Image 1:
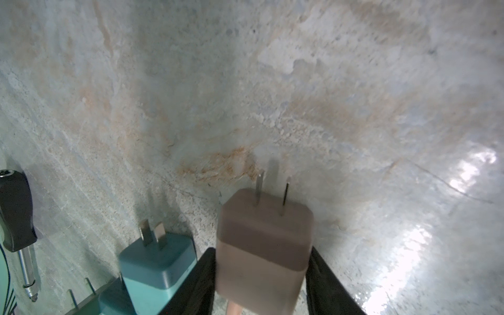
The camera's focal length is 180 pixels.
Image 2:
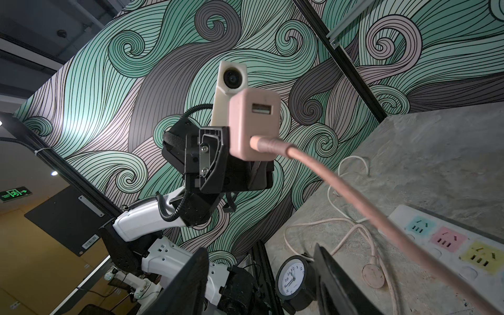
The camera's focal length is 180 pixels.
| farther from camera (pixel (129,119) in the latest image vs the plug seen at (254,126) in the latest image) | pixel (129,119) in the latest image |
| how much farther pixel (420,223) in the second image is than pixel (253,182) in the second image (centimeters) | 14.3 |
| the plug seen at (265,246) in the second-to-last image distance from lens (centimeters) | 7.2 |
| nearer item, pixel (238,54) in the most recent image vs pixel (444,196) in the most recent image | pixel (444,196) in the most recent image |
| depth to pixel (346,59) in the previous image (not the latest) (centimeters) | 7.1 |
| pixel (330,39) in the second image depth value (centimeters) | 70.2 |
